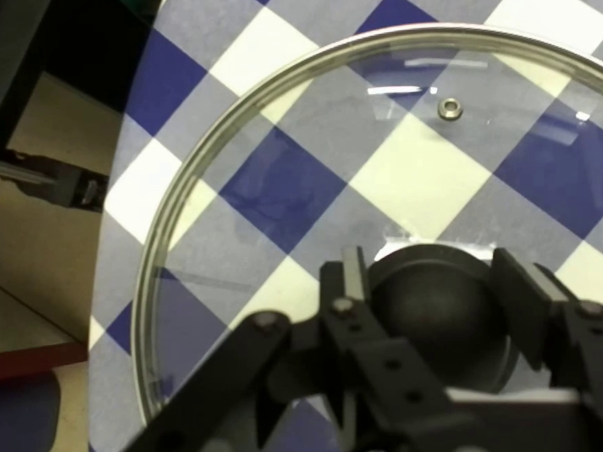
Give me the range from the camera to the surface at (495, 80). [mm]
206 mm, roughly.
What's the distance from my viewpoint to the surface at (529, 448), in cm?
About 8.3 cm from the camera.
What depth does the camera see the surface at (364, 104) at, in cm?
I'd estimate 21.8 cm.
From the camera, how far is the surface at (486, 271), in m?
Roughly 0.164 m.
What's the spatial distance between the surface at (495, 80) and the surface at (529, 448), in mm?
163 mm or so.
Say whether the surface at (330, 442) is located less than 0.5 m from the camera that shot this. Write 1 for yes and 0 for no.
1
